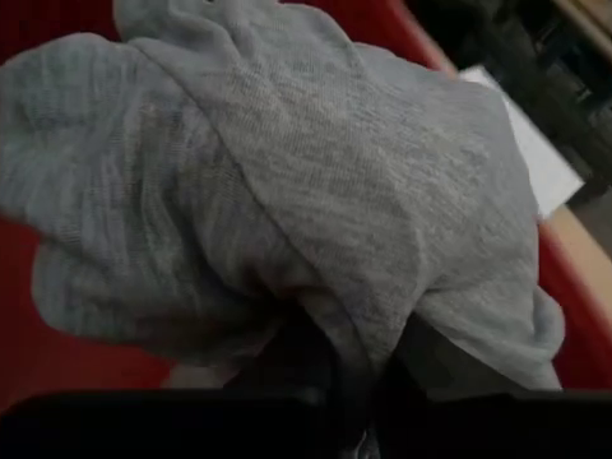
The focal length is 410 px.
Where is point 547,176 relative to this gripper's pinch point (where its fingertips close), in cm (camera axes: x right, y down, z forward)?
(39.4, -10.8, 57.8)

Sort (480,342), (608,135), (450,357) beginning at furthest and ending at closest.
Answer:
1. (608,135)
2. (480,342)
3. (450,357)

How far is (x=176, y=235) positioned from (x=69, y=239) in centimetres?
2.1

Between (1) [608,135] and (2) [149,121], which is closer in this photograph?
(2) [149,121]

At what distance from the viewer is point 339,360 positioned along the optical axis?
76mm

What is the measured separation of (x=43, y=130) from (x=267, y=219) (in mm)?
54

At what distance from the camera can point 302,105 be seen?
82 millimetres

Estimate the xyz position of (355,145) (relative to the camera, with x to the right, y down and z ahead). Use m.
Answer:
(0.010, -0.016, 0.081)

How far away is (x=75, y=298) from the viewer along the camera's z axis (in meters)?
0.088

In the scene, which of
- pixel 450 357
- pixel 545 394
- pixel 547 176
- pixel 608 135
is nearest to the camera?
pixel 545 394

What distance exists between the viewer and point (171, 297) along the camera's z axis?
8.7 cm

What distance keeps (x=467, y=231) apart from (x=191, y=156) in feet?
0.192

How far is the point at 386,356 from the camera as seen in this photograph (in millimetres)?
76

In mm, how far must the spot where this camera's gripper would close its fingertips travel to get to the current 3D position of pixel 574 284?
335

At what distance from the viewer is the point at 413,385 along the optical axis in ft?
0.209

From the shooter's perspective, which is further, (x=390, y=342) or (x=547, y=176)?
(x=547, y=176)

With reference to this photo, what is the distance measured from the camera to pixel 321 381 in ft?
0.200

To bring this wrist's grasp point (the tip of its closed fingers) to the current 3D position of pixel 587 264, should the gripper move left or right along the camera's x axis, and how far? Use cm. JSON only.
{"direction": "right", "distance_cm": 47.1}

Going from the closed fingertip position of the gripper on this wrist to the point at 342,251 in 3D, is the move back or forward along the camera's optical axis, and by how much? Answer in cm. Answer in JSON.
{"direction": "back", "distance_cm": 3.1}

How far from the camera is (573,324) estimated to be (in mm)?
368

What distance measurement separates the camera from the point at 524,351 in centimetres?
9.7

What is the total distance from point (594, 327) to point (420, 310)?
359 mm

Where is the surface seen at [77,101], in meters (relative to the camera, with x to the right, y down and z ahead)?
(-0.049, -0.027, 0.088)

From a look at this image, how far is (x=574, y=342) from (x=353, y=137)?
1.286 ft

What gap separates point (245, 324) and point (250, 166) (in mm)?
37

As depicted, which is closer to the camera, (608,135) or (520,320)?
(520,320)

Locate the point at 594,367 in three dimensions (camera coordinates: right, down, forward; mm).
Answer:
(255, 122, 361)
